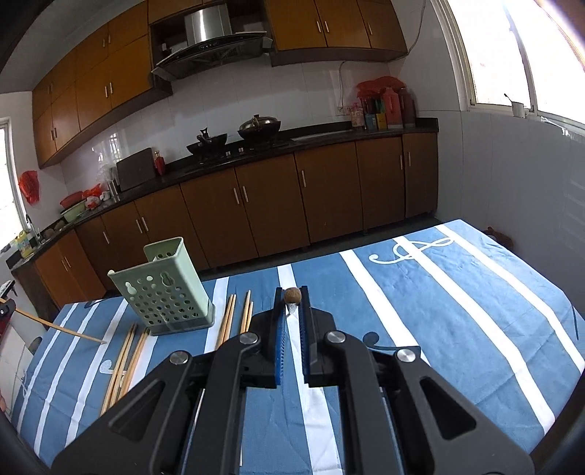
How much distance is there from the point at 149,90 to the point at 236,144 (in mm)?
841

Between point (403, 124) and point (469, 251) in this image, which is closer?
point (469, 251)

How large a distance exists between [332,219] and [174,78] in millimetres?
1737

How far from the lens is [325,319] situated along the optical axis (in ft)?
0.296

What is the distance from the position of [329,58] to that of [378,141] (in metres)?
0.909

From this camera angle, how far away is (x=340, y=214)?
1.543 metres

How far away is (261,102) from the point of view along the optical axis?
63.64 inches

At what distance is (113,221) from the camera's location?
1.279 metres

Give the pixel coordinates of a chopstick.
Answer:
[293,295]

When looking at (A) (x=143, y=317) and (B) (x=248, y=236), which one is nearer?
(A) (x=143, y=317)

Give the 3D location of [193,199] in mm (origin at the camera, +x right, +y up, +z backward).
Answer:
(-633, 244, -1336)

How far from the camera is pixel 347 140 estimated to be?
1318 mm

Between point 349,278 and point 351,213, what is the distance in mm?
1237

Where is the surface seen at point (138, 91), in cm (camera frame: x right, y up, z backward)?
(-111.5, 105.9, -108.4)

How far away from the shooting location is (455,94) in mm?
1004

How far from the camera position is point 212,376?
53mm

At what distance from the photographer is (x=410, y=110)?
1.448 meters

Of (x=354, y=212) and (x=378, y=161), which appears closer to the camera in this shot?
(x=378, y=161)
